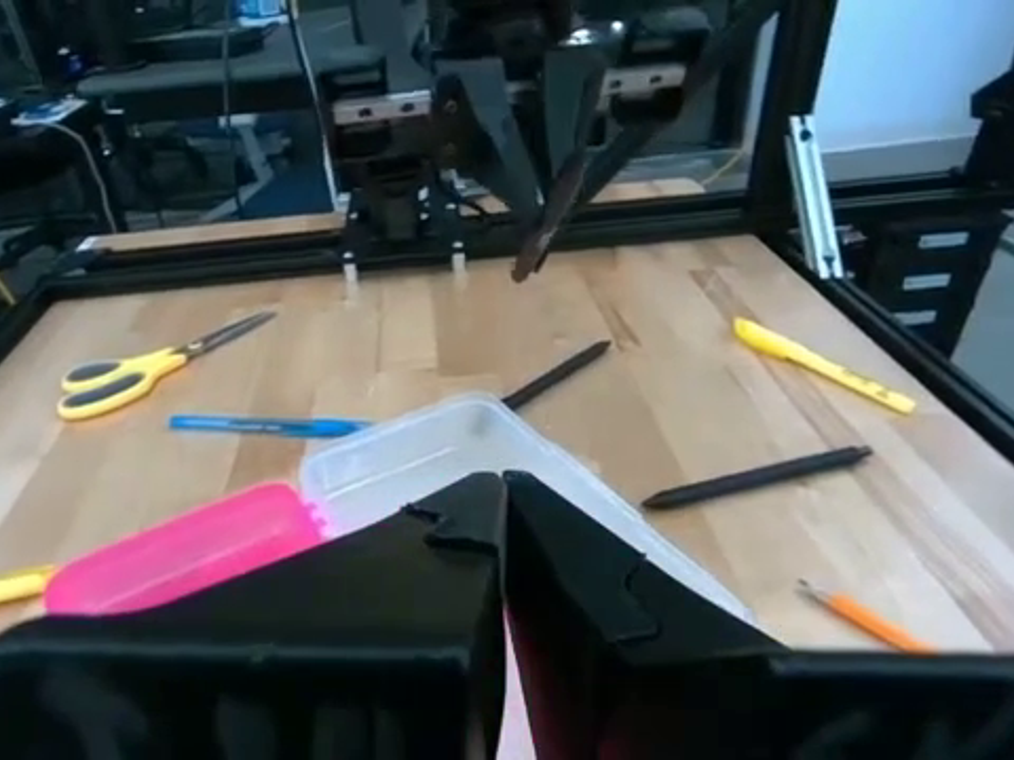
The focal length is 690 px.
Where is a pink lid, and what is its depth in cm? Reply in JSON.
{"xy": [252, 528], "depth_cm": 38.0}
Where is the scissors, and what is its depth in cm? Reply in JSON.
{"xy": [106, 383], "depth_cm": 54.2}
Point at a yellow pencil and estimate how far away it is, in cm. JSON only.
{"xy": [22, 583], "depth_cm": 37.0}
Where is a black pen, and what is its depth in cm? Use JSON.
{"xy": [820, 463], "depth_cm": 39.6}
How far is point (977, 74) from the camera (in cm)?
282.5
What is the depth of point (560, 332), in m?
0.55
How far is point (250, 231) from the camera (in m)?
0.79
